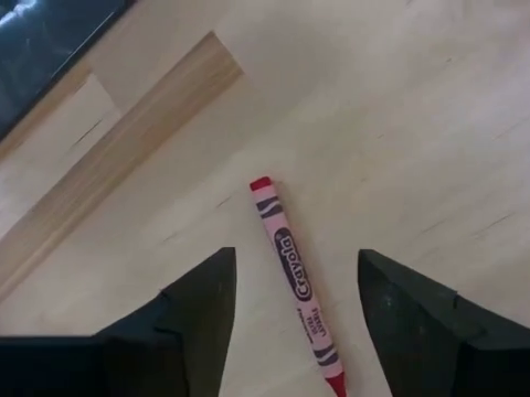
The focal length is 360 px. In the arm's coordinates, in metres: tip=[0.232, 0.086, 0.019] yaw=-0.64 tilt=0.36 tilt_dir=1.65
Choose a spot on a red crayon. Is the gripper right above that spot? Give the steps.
Red crayon: at (268, 204)
Going straight down, the gripper lands at: (311, 245)
Error right in the picture ≈ -0.016 m
Error up in the picture ≈ 0.017 m
Picture right, in the arm's axes = (cos(yaw), sin(yaw)) = (cos(-0.64), sin(-0.64)) = (0.802, -0.597)
Picture up, in the arm's axes = (-sin(yaw), cos(yaw)) = (0.597, 0.802)
Move = error right · picture right + error up · picture up = -0.016 · (0.802, -0.597) + 0.017 · (0.597, 0.802) = (-0.003, 0.023) m
New position = tip + move = (0.232, 0.086) + (-0.003, 0.023) = (0.229, 0.109) m
Distance to move = √((-0.003)² + 0.023²) = 0.023 m
Lined up (within 0.02 m)? 0.023 ≥ 0.02, so no
